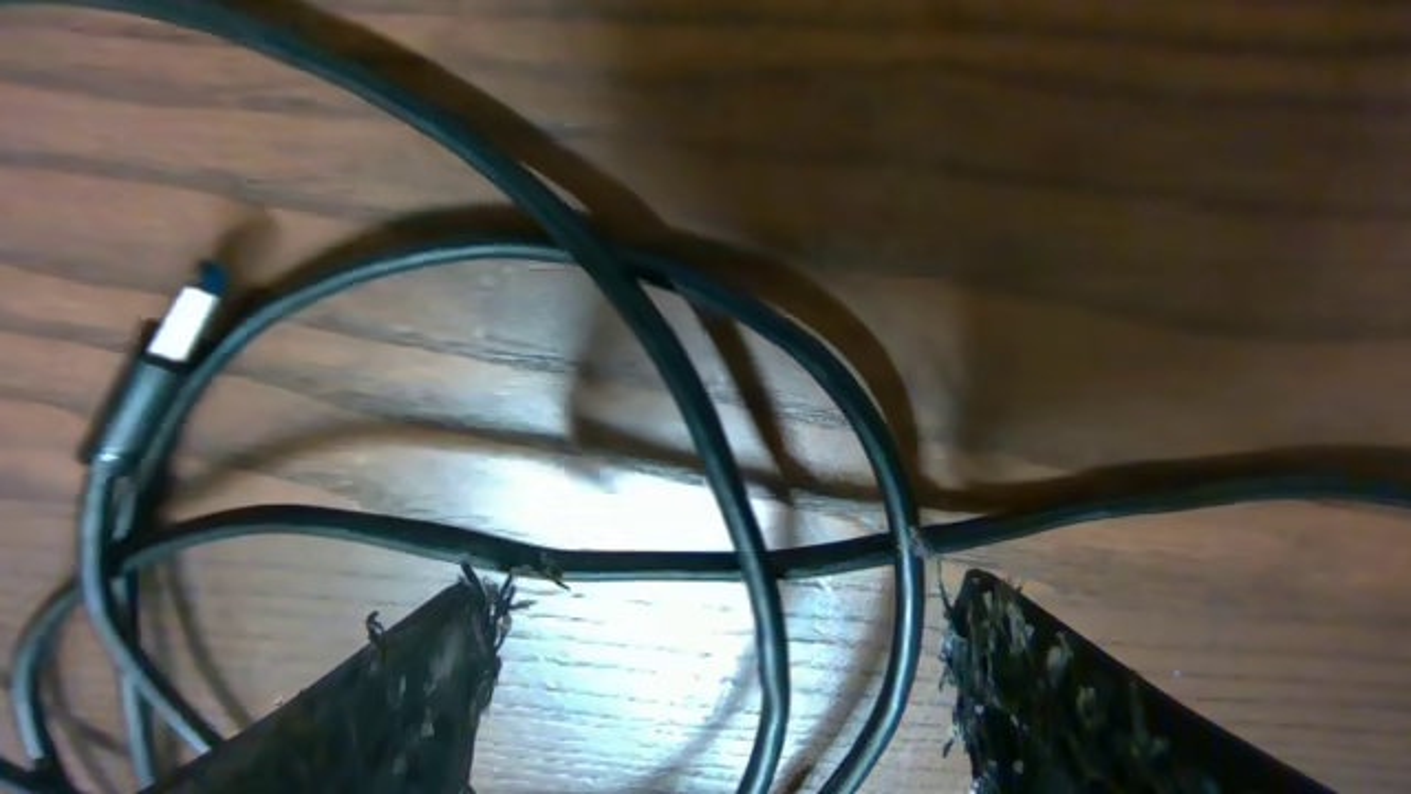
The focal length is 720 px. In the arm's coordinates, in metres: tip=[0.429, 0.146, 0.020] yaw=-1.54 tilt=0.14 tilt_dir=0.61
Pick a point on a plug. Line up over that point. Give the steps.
Plug: at (166, 356)
Where the gripper would land: (712, 544)
Offset right in the picture ≈ -0.090 m
Offset up in the picture ≈ 0.032 m
Picture right, in the arm's axes = (cos(yaw), sin(yaw)) = (cos(-1.54), sin(-1.54)) = (0.031, -1.000)
Picture up, in the arm's axes = (-sin(yaw), cos(yaw)) = (1.000, 0.031)
Move = offset right · picture right + offset up · picture up = -0.090 · (0.031, -1.000) + 0.032 · (1.000, 0.031) = (0.029, 0.091) m
Goal = tip + move = (0.429, 0.146) + (0.029, 0.091) = (0.458, 0.237) m
Length of the move = √(0.029² + 0.091²) = 0.096 m
Lined up already (within 0.02 m)? 0.096 ≥ 0.02, so no
